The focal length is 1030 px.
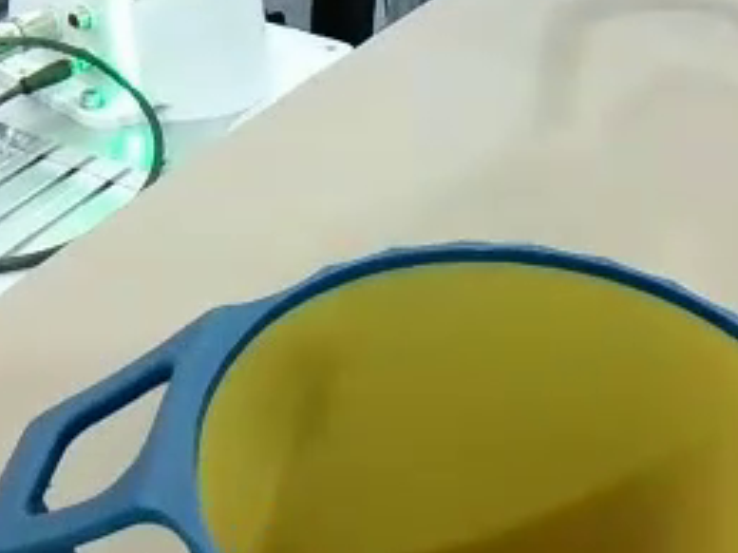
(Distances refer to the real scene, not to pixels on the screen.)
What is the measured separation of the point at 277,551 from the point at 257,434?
0.020 metres

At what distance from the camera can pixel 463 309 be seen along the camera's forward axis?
0.129 meters

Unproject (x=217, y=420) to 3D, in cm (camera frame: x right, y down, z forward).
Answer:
(-1.7, 1.6, 11.4)

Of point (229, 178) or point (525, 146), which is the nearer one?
point (229, 178)

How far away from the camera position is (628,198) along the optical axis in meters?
0.384

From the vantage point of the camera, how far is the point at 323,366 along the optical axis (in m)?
0.128

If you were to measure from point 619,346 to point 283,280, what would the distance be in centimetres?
21.1

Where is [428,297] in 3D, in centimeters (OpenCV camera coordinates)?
(0.7, 0.3, 12.8)

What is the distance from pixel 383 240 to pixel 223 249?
54 mm

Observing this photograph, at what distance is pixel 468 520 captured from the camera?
0.142m

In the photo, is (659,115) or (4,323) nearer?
(4,323)

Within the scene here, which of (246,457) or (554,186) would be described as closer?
(246,457)

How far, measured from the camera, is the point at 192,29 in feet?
2.077

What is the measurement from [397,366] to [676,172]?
30.1 cm

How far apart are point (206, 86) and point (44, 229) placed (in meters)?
0.146

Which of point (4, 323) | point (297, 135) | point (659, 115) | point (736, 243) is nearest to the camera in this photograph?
point (4, 323)

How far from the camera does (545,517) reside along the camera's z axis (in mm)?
140

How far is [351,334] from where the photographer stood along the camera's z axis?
12.7 centimetres

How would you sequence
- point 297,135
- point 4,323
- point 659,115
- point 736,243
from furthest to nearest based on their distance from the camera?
1. point 659,115
2. point 297,135
3. point 736,243
4. point 4,323

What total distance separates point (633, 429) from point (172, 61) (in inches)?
21.96

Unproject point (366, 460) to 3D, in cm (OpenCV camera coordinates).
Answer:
(-0.1, 2.4, 13.7)

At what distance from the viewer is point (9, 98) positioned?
618mm

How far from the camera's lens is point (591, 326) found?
0.127m
